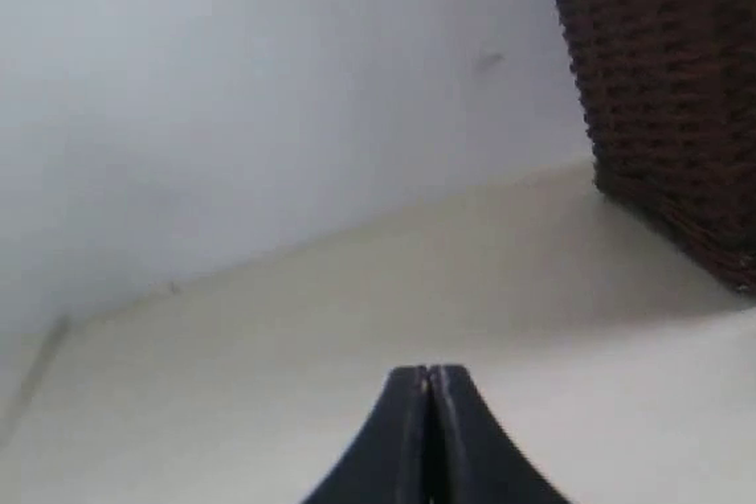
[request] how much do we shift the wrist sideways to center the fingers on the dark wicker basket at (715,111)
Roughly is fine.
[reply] Laterally, the dark wicker basket at (715,111) lies away from the gripper tips by 18cm to the right.
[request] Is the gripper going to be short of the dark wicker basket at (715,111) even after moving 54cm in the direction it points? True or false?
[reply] false
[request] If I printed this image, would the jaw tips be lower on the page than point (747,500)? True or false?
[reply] False.
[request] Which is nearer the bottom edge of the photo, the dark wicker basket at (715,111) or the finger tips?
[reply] The finger tips are nearer the bottom of the photo than the dark wicker basket at (715,111).
